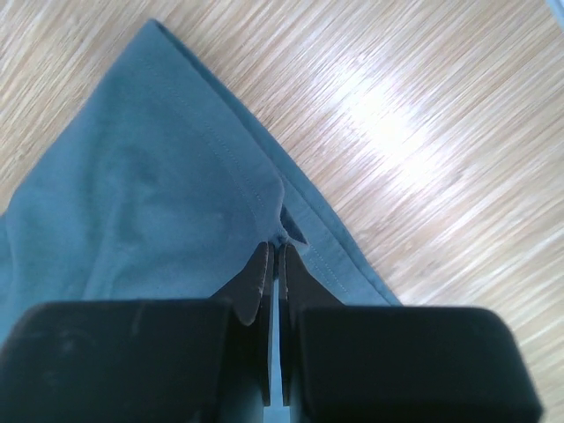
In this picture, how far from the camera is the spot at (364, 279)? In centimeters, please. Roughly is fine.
22 cm from the camera.
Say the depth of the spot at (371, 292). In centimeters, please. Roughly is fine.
Depth: 22 cm.
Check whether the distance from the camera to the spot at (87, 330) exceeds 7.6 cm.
No
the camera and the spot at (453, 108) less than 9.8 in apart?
Yes
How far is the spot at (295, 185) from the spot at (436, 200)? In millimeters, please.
86 mm
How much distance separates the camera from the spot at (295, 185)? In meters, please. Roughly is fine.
Depth: 0.20 m.
